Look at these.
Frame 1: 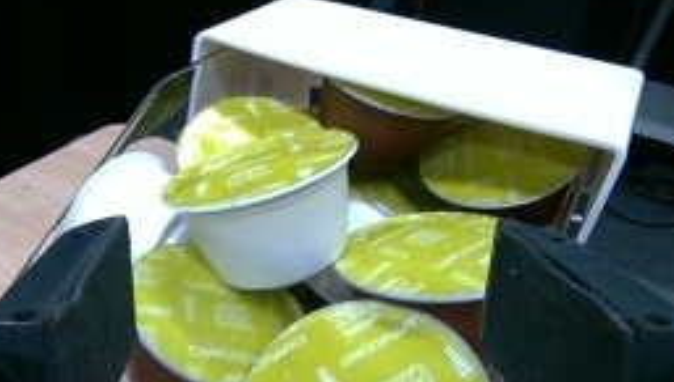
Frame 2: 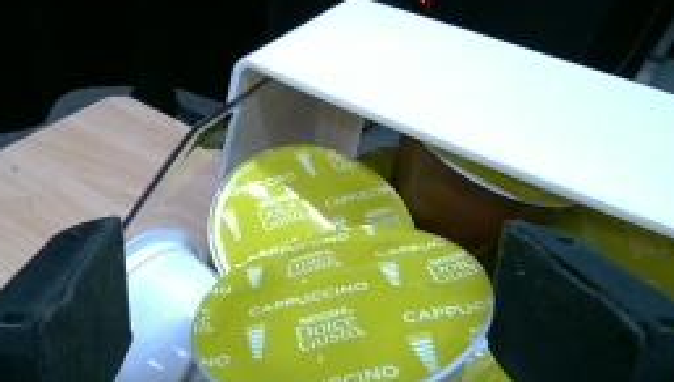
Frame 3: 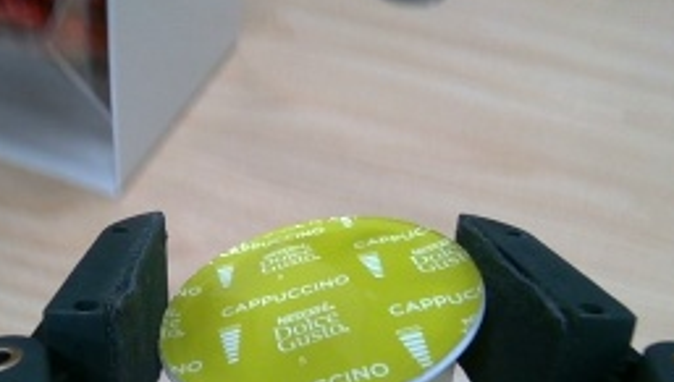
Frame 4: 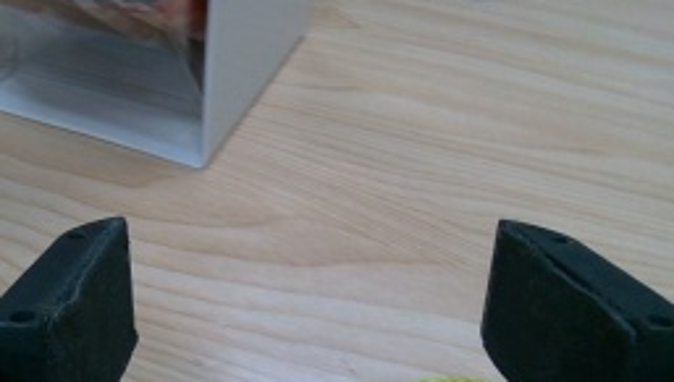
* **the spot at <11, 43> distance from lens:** 27 cm
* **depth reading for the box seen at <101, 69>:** 27 cm
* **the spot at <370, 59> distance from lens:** 31 cm
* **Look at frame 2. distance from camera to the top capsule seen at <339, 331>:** 9 cm
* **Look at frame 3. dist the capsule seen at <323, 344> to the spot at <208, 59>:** 22 cm
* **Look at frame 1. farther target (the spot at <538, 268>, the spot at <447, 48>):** the spot at <447, 48>
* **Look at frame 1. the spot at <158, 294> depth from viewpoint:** 14 cm
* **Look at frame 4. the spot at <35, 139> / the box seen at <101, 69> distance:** 6 cm
